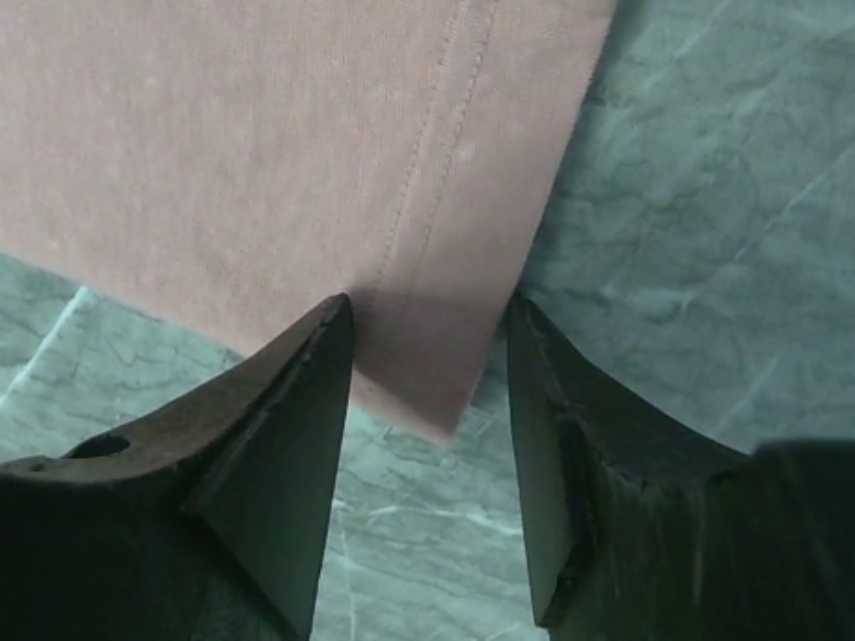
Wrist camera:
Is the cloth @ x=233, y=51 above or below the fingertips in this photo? Above.
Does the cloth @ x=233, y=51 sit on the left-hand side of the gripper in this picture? Yep.
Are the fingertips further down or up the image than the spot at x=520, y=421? Up.
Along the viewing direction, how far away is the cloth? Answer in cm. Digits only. 13.6
